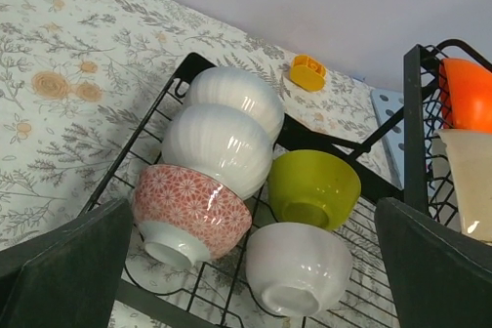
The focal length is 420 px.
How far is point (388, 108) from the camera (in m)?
0.814
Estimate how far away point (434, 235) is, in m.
0.103
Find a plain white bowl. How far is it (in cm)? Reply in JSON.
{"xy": [215, 143], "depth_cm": 39.8}
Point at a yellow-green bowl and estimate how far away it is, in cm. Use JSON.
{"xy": [312, 179], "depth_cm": 46.5}
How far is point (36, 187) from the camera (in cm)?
39.7
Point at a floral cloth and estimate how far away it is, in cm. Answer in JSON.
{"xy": [17, 52], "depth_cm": 46.6}
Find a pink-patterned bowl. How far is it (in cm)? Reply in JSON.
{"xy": [191, 215], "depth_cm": 34.8}
